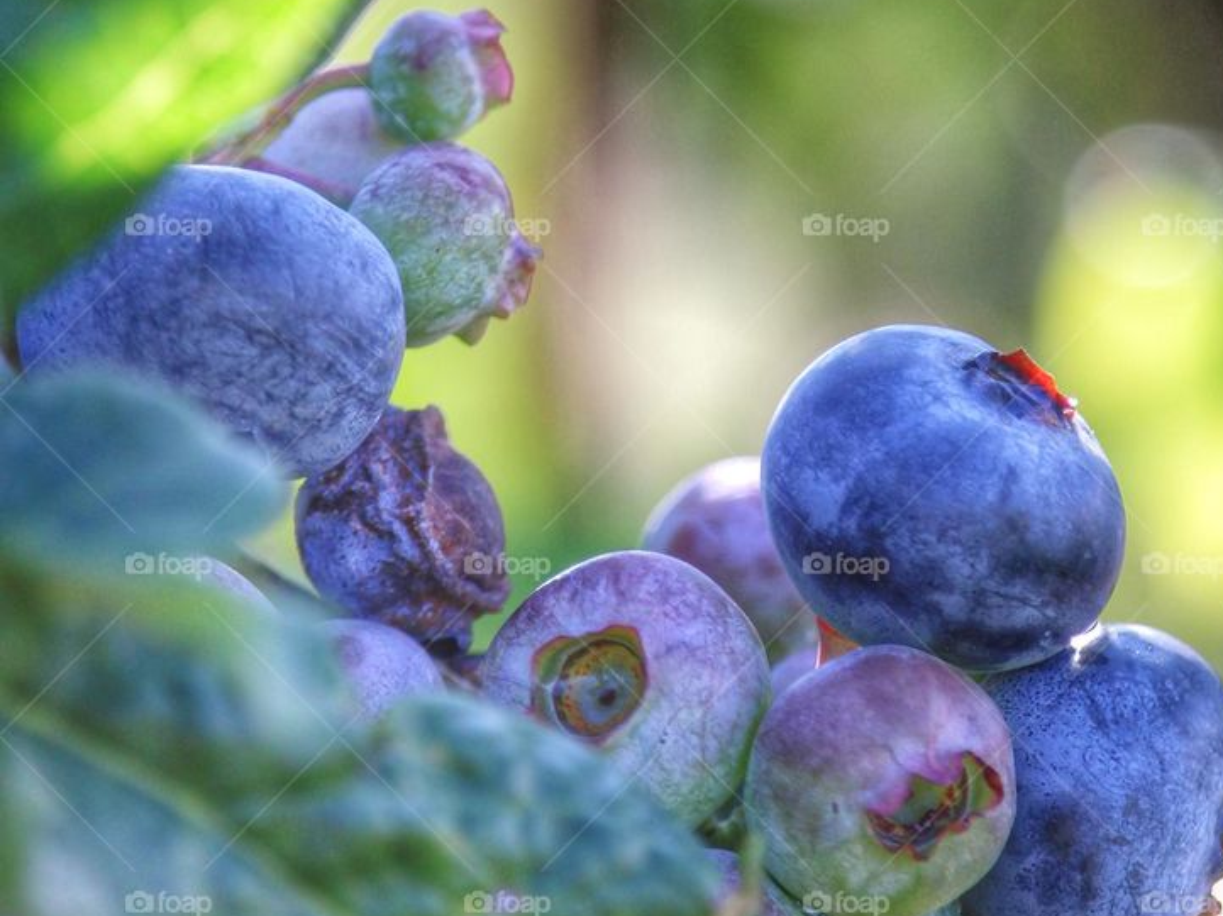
Distance of the berry stem @ 282,114 relative to the ripe blue blueberry @ 236,310?
1.9 cm.

I'd like to know the width of the ripe blue blueberry @ 236,310.
1.4 cm.

Let me know the depth of the shriveled brown berry @ 405,532.
12.8 cm.

